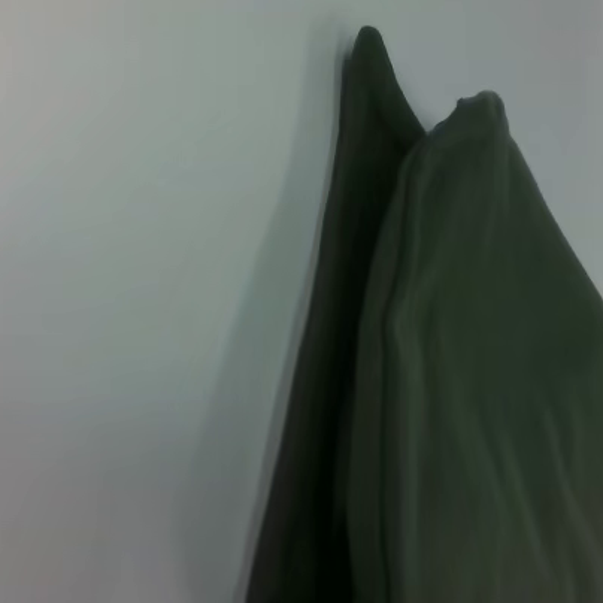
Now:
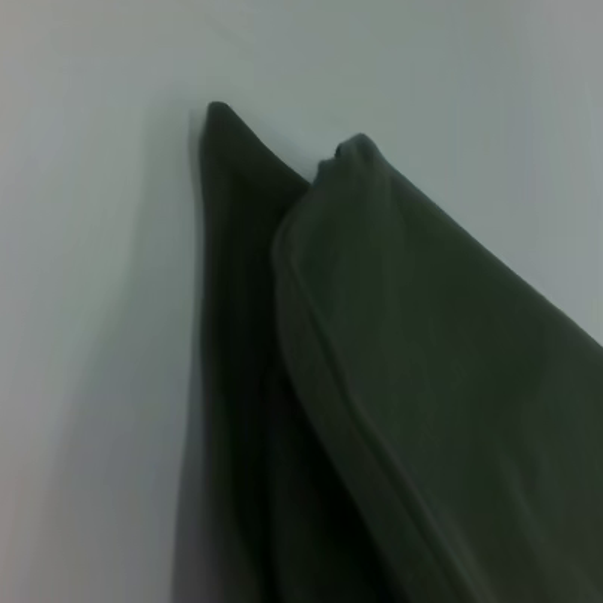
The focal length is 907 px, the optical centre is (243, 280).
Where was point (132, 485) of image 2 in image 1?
[259, 330]
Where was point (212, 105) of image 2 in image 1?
[364, 29]
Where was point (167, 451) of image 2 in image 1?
[288, 314]
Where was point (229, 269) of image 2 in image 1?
[356, 179]
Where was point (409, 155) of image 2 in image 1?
hidden
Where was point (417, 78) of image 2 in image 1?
[513, 80]
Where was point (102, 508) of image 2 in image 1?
[235, 338]
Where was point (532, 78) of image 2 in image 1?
[599, 118]
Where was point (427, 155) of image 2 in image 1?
hidden
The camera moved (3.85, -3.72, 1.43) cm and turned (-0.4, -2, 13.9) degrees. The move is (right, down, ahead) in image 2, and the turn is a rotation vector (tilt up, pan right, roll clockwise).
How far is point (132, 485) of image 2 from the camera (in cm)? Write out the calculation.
In image 1: (259, 330)
Lens distortion: small
With the camera's turn undone = (259, 330) rotated by (0.4, 2, -13.9) degrees = (301, 315)
Shift in y = 315 - 485 = -170 px
Pixels from centre = 315 - 280 = 35 px
Depth = (focal length · move down - pixels from centre · move ahead) / shift = (907 · (-3.72) - 35 · 1.43) / (-170) = (-3374.04 - 50.05) / (-170) = -3424.09 / (-170) = 20.1 cm
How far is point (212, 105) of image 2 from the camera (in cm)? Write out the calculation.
In image 1: (364, 29)
Lens distortion: small
With the camera's turn undone = (364, 29) rotated by (0.4, 2, -13.9) degrees = (331, -5)
Shift in x = 331 - 212 = 119 px
Pixels from centre = 331 - 243 = 88 px
Depth = (focal length · move right - pixels from centre · move ahead) / shift = (907 · 3.85 - 88 · 1.43) / 119 = (3491.95 - 125.84) / 119 = 3366.11 / 119 = 28.3 cm
